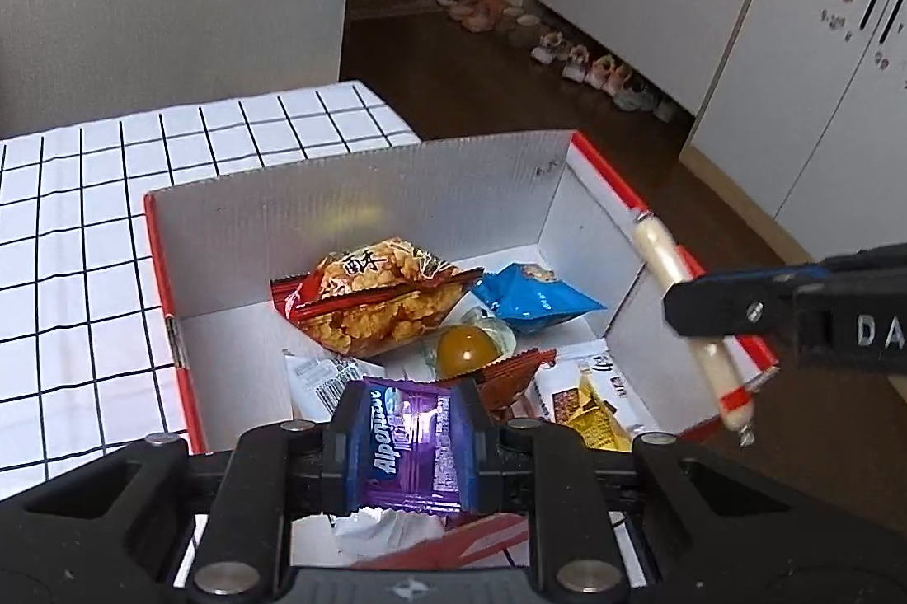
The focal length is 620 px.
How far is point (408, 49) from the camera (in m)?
2.282
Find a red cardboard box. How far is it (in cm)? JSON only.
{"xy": [171, 334], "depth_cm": 25.3}
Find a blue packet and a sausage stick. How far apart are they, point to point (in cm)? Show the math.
Blue packet: at (531, 296), depth ≈ 37.0 cm
Sausage stick: at (659, 251), depth ≈ 20.0 cm
Offset in the image plane ≈ 3.0 cm
Depth offset = 37.0 - 20.0 = 17.0 cm
Straight-line distance = sqrt(offset in the image plane^2 + depth offset^2) = sqrt(3.0^2 + 17.0^2) = 17.3 cm
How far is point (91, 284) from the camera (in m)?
0.386
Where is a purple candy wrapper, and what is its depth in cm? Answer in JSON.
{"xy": [411, 450], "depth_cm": 12.0}
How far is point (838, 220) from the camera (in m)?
1.469
